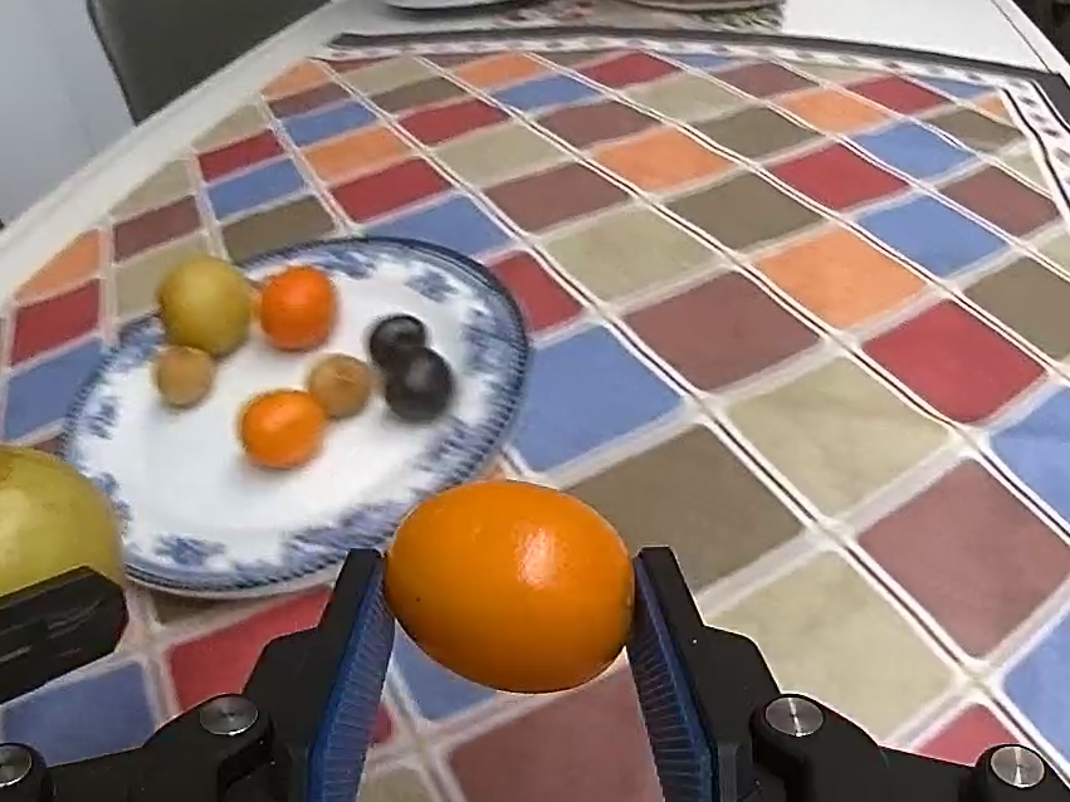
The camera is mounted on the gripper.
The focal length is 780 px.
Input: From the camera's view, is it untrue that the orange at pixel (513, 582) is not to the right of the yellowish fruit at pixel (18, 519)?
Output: yes
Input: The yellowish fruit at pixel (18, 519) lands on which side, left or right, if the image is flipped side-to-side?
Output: right
